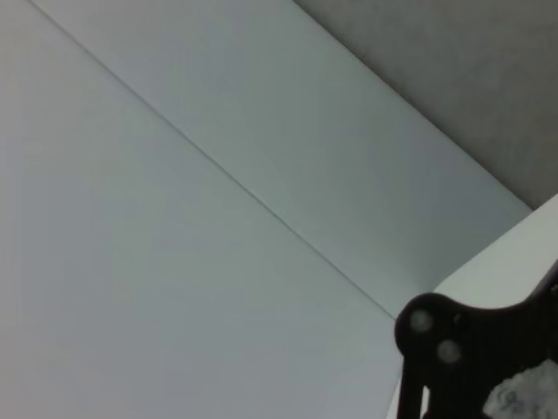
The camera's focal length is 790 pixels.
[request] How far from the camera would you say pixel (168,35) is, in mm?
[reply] 763 millimetres
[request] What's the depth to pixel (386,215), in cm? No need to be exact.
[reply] 81 centimetres
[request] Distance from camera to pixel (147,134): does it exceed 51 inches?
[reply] no
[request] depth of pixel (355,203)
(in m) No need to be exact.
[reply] 0.79 metres
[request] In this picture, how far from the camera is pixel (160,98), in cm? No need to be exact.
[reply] 71 centimetres
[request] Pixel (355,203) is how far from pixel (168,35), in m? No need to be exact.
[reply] 0.25 metres
